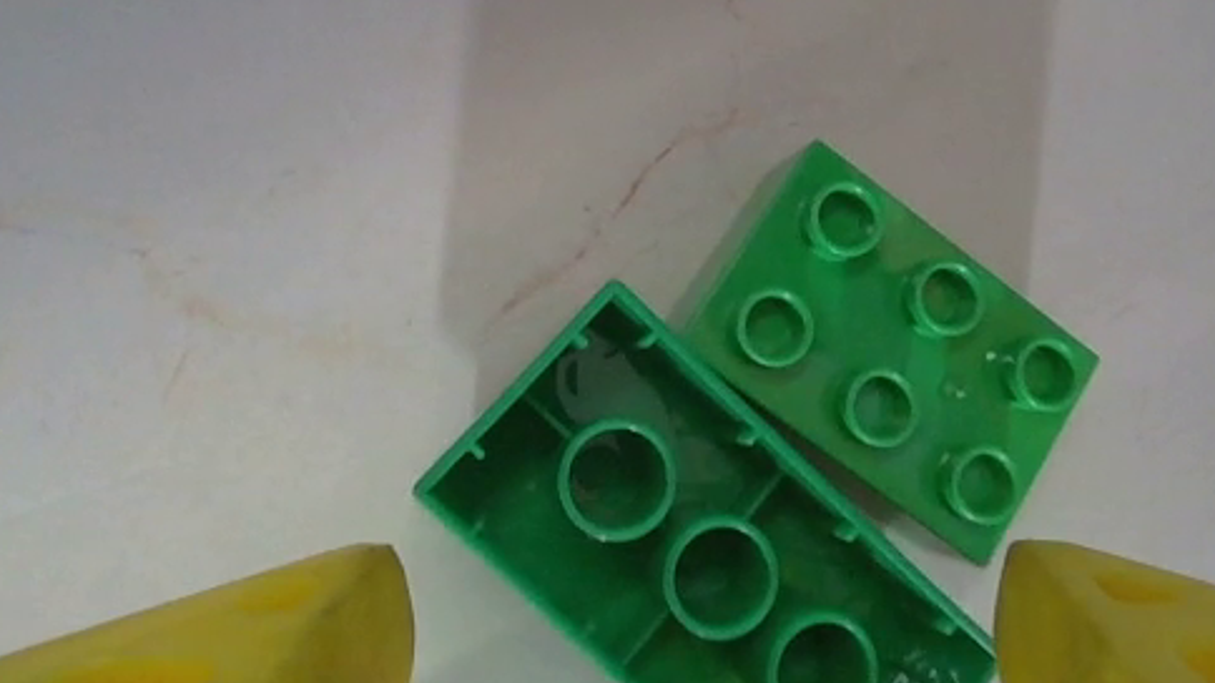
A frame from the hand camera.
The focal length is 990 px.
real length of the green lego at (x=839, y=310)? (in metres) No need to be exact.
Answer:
0.05 m
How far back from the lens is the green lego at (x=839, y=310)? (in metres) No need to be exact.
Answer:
0.12 m
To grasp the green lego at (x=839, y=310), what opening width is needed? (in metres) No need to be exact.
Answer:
0.03 m
